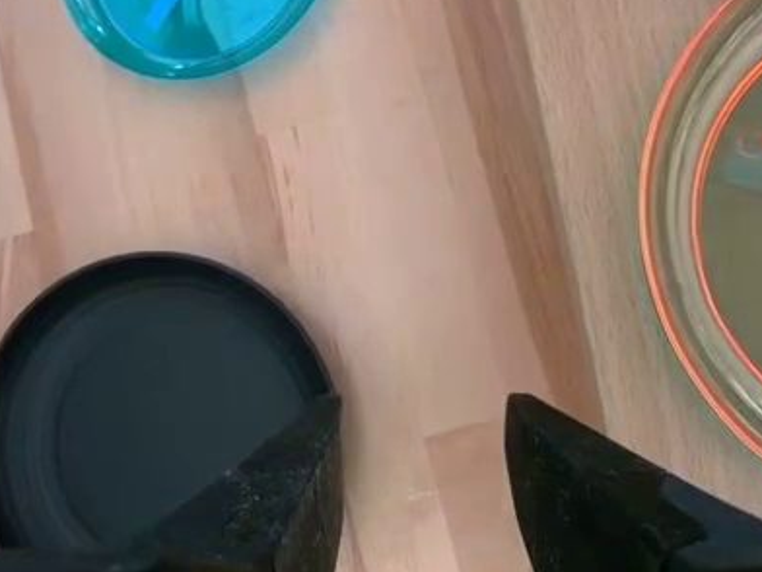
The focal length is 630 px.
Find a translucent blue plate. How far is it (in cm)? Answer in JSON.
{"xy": [179, 14], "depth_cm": 34.7}
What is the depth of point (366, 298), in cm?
32.8
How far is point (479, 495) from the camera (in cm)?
31.6
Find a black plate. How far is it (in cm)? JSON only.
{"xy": [154, 366], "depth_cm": 33.6}
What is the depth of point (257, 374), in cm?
32.9
